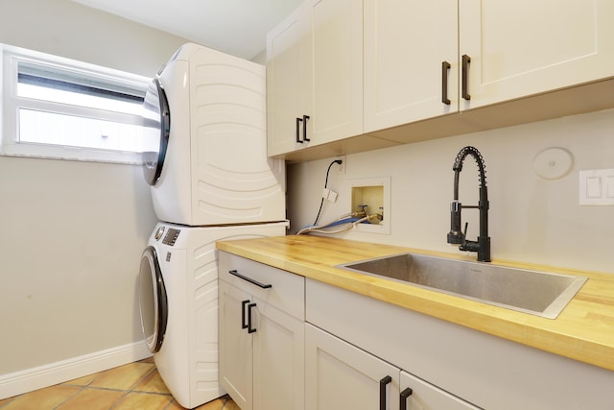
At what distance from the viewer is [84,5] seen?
6.42 ft

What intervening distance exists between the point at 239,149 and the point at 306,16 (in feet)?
2.71

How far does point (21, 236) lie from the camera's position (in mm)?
1773

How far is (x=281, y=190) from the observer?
201 centimetres

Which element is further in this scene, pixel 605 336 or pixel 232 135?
pixel 232 135

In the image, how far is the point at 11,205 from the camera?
5.74 feet

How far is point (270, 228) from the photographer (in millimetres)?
1927

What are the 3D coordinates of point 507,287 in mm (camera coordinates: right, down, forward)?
(716, 295, 1023)

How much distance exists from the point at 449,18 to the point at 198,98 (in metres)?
1.27

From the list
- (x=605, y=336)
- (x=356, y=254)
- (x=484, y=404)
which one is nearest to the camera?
(x=605, y=336)

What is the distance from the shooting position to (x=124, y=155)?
2.13 m

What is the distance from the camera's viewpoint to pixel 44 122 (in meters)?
1.88

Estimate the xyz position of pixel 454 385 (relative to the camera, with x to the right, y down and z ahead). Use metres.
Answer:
(0.34, 0.41, 0.65)

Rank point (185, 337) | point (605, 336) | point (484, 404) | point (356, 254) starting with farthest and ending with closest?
1. point (185, 337)
2. point (356, 254)
3. point (484, 404)
4. point (605, 336)

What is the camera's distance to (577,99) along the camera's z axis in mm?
876

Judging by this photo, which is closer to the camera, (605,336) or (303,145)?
(605,336)

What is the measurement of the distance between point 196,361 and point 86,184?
141cm

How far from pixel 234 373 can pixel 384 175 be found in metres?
1.33

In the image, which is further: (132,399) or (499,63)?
(132,399)

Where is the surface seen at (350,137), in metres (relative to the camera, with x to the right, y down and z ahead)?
(0.21, -0.32, 1.36)

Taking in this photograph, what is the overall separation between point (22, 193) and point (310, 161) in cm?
184

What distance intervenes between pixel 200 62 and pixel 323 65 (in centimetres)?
70

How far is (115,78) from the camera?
84.0 inches
